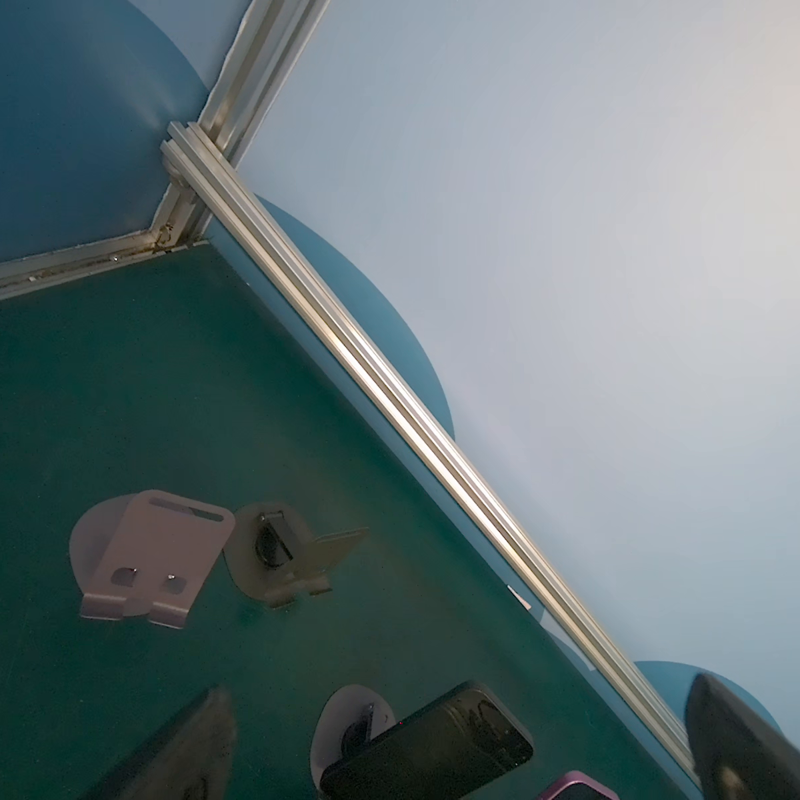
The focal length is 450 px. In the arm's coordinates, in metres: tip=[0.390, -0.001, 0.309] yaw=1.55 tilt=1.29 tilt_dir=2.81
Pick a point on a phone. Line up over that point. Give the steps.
Phone: at (460, 743)
Where the gripper would land: (68, 794)
Offset right in the picture: about 0.172 m
Offset up in the picture: about 0.025 m
Picture right, in the arm's axes = (cos(yaw), sin(yaw)) = (cos(1.55), sin(1.55)) = (0.021, 1.000)
Picture up, in the arm's axes = (-sin(yaw), cos(yaw)) = (-1.000, 0.021)
Move = offset right * picture right + offset up * picture up = 0.172 * (0.021, 1.000) + 0.025 * (-1.000, 0.021) = (-0.021, 0.173) m
New position = tip + move = (0.390, -0.001) + (-0.021, 0.173) = (0.369, 0.172) m
Distance to move = sqrt((-0.021)^2 + 0.173^2) = 0.174 m
Lined up already (within 0.02 m)? 0.174 >= 0.02, so no
